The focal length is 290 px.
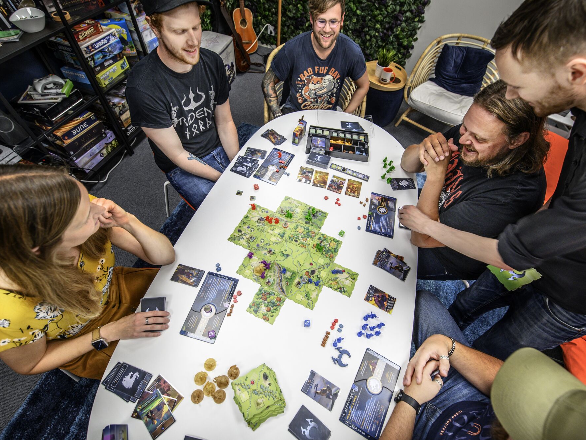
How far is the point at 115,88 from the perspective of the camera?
2804 mm

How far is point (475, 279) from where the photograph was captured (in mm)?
1936

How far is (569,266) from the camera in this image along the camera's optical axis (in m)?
1.07

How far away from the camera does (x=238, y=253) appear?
136cm

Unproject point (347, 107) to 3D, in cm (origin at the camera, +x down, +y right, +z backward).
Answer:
(-100, 48, -257)

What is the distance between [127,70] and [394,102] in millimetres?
2659

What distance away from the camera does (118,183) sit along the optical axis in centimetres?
279

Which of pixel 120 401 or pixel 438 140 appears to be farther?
pixel 438 140

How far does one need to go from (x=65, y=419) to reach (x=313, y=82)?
2706 mm

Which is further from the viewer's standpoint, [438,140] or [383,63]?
[383,63]

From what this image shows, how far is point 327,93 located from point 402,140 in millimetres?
1397

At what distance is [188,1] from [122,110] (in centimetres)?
173

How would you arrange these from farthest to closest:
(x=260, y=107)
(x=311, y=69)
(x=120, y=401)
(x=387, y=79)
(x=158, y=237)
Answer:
(x=260, y=107), (x=387, y=79), (x=311, y=69), (x=158, y=237), (x=120, y=401)

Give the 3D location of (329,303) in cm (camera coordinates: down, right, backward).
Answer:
(36, 16, -124)

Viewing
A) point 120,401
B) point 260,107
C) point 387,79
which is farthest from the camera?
point 260,107

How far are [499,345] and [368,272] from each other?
0.83 metres

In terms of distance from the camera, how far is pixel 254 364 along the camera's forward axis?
1089 mm

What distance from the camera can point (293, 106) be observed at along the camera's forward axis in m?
2.46

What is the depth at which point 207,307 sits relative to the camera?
1199 mm

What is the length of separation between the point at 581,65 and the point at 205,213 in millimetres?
1452

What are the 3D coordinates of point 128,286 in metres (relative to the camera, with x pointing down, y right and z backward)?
(0.33, -0.81, -1.48)

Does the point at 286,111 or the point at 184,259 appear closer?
the point at 184,259

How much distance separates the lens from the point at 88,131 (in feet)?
8.48
